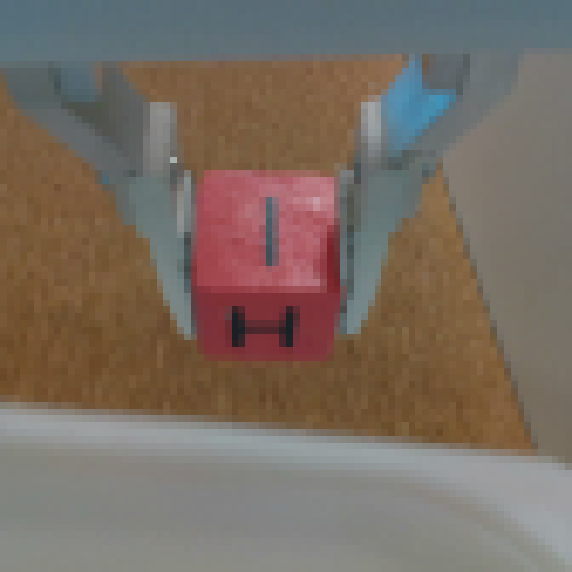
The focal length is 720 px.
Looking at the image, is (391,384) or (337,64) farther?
(337,64)

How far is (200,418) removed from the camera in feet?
1.20

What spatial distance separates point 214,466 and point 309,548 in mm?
52

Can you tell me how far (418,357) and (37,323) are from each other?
0.22 meters

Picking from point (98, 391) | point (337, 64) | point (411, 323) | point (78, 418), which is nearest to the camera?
point (78, 418)

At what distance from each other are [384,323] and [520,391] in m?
0.09

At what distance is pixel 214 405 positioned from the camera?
37.3 centimetres

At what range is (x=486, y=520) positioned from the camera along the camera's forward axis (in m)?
0.26

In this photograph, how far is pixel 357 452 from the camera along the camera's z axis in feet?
0.86

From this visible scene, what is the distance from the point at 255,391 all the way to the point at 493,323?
168mm

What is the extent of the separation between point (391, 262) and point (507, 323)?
83mm

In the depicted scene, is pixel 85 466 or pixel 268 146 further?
pixel 268 146

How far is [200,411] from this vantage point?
369 millimetres

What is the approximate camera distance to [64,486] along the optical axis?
9.59 inches

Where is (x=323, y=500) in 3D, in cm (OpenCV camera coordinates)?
(1.1, 7.9, 26.5)

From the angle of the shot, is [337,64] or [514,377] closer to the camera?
[514,377]

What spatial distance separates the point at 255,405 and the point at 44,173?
19.6 centimetres

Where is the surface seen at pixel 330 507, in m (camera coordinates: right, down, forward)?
(0.014, 0.082, 0.266)

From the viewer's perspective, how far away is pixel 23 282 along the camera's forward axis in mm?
390

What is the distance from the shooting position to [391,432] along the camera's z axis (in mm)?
390

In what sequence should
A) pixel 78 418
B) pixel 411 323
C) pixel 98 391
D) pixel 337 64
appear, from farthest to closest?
pixel 337 64 → pixel 411 323 → pixel 98 391 → pixel 78 418

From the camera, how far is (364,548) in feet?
0.89

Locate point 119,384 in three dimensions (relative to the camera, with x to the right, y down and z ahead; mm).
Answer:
(-89, 50, 367)
